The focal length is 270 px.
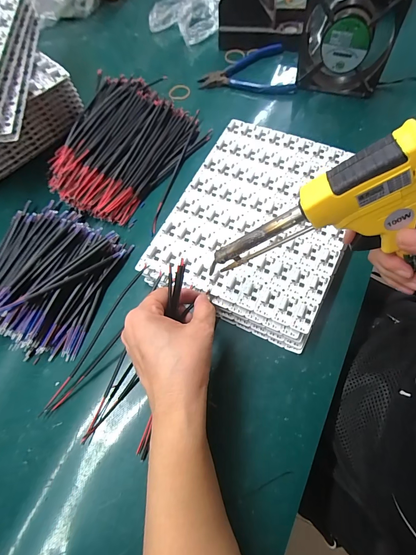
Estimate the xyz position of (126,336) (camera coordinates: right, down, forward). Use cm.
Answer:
(-6.2, 5.1, 22.1)

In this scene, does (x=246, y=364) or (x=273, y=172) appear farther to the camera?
(x=273, y=172)

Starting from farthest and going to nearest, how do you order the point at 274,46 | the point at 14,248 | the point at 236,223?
the point at 274,46 > the point at 14,248 > the point at 236,223

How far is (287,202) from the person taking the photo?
12.85 inches

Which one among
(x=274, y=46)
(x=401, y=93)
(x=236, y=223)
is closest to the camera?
(x=236, y=223)

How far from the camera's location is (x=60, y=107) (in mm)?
455

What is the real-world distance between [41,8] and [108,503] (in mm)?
819

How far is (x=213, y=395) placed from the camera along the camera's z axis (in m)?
0.265

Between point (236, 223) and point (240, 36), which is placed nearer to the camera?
point (236, 223)

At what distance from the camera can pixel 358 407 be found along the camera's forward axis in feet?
0.881

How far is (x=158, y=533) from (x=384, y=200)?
26.4 centimetres

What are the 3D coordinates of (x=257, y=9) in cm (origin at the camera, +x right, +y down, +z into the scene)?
(8.6, -40.8, 48.9)

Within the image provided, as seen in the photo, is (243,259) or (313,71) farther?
(313,71)

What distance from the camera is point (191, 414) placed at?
0.599ft

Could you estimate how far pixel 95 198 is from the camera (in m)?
0.380

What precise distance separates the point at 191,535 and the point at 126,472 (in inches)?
4.51

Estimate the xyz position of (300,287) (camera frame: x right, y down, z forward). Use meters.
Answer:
(0.099, 0.015, 0.274)

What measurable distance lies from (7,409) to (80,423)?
0.083 meters

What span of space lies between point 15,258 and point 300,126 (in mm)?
425

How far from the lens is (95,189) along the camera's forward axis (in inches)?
15.04

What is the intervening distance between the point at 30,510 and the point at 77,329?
6.81 inches

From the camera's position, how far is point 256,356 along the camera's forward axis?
27.8 cm

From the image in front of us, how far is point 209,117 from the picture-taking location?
1.488ft
